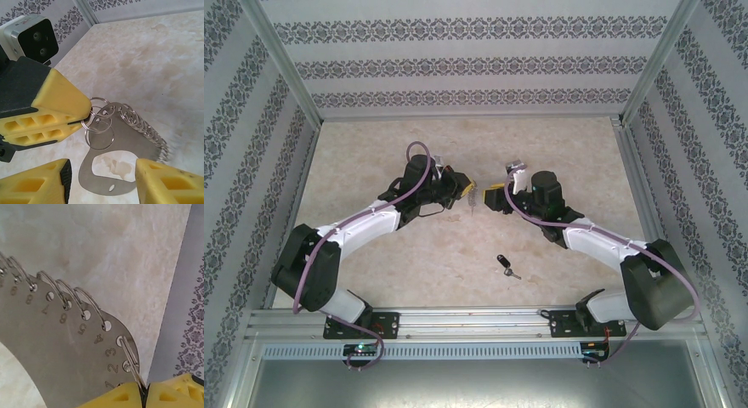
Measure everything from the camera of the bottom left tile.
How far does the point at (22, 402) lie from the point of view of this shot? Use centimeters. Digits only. 30.1
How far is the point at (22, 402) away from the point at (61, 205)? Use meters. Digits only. 0.210
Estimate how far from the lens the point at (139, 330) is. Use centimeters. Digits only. 53.1
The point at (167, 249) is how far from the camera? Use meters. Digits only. 0.562
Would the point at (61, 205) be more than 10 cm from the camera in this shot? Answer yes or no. Yes.
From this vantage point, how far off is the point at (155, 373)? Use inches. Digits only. 28.3
